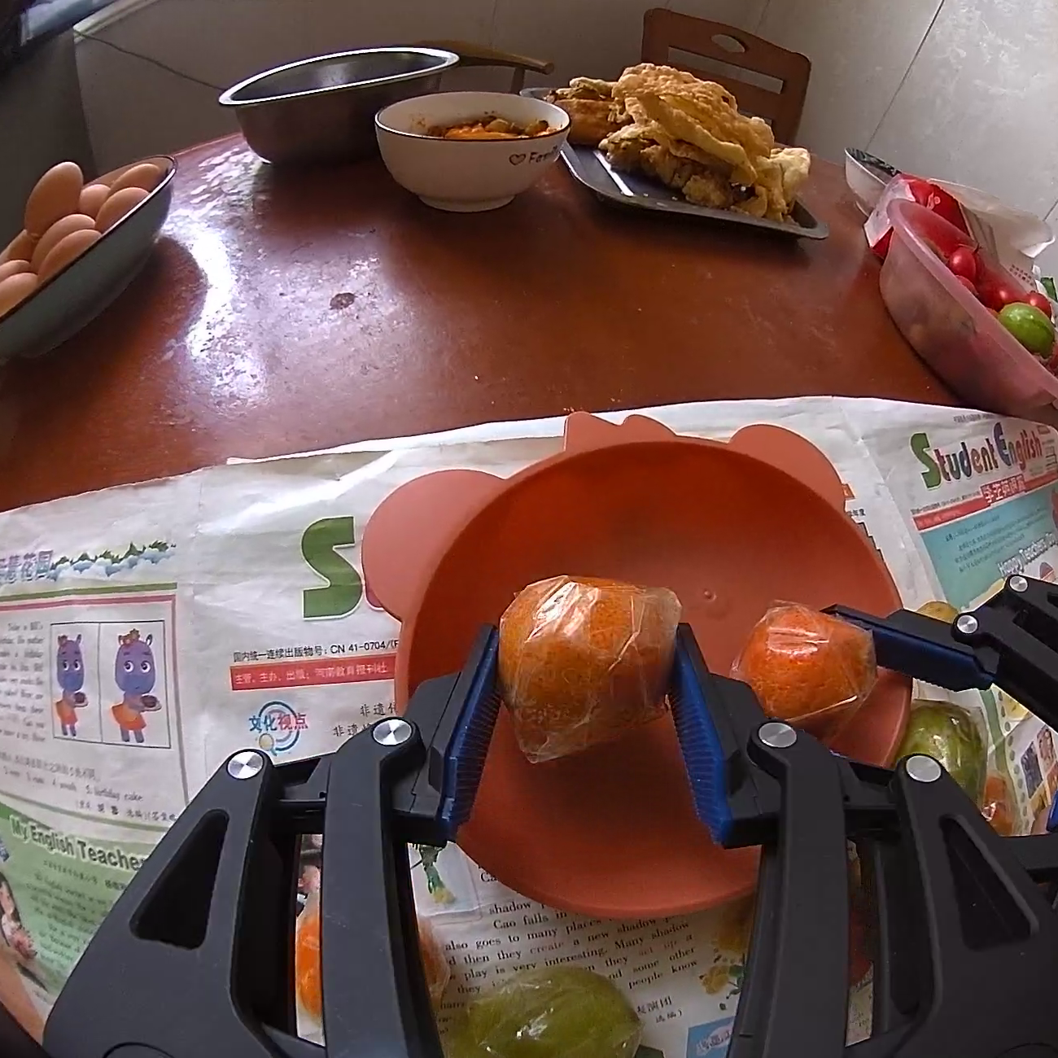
Q: Of the two, the pink bowl at (664,504) and the wrapped orange at (583,667), which is closest to the camera?
A: The wrapped orange is nearer.
Q: Determine the physical width of the wrapped orange at (583,667). Measure in millimeters. Roughly is fine.
A: Maybe 36 mm.
Q: Q: distance between the wrapped orange at (583,667) and the pink bowl at (664,504), in millimeters? Roughly is fine.
A: Straight line: 81 mm.
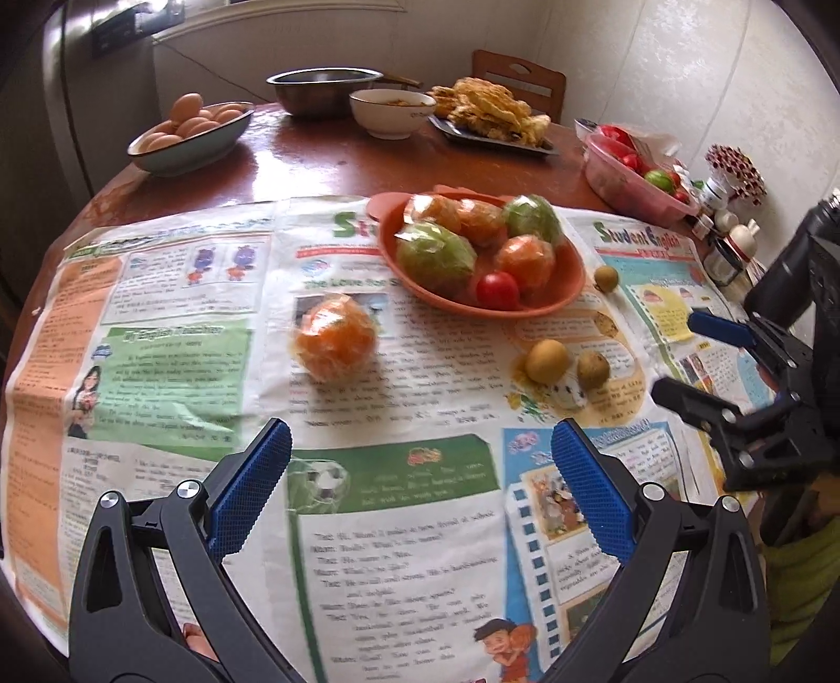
Q: Of the two, the steel bowl at (326,90) and the egg bowl at (189,142), which is closest to the camera?
A: The egg bowl is nearer.
Q: Q: distance between the egg bowl at (189,142) and the round wooden table at (315,168), in millimeters? Roughly is fine.
A: Straight line: 158 mm.
